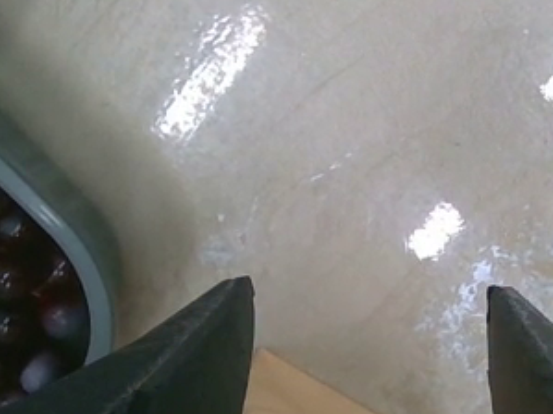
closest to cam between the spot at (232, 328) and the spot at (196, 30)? spot at (232, 328)
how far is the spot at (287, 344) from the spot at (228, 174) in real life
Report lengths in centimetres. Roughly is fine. 9
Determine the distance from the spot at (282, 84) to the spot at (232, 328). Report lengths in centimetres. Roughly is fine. 21
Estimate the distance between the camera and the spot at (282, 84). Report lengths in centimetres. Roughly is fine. 32
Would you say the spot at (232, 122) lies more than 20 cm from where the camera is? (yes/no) Yes
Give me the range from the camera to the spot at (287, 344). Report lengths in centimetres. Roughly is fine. 36
